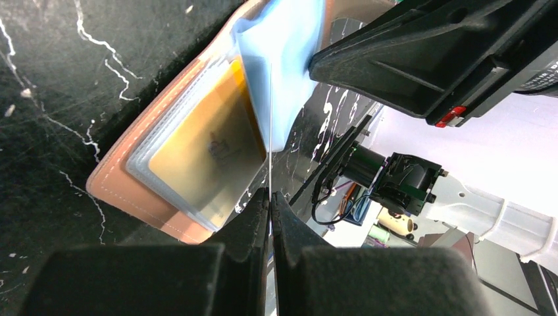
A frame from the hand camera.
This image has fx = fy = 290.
Give me the depth of the spot at pixel (x=49, y=198).
Answer:
8.6 centimetres.
Distance from camera: which is greater, the spot at pixel (x=311, y=138) or the spot at pixel (x=518, y=36)?
Answer:
The spot at pixel (x=311, y=138).
Hey, which is nearer the camera, the spot at pixel (x=27, y=38) or the spot at pixel (x=168, y=203)?
Answer:
The spot at pixel (x=27, y=38).
At what distance from the camera does the spot at pixel (x=285, y=16) appear?
Answer:
12.8 centimetres.
camera to the spot at pixel (x=364, y=17) distance pls
Answer:
18.3 centimetres.
Please give distance of the spot at pixel (x=364, y=17) from the spot at pixel (x=311, y=138).
Answer:
13.1 centimetres.
Determine the distance from the spot at pixel (x=518, y=36) to the spot at pixel (x=168, y=203).
Answer:
18.7 centimetres.
